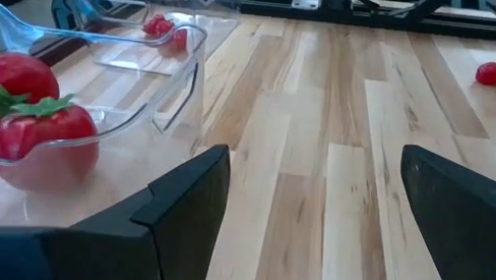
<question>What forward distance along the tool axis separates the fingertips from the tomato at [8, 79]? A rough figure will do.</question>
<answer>about 18 centimetres</answer>
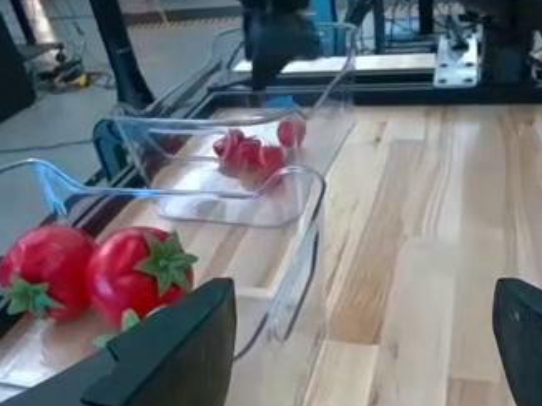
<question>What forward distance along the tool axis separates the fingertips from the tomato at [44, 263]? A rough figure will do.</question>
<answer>about 23 centimetres</answer>
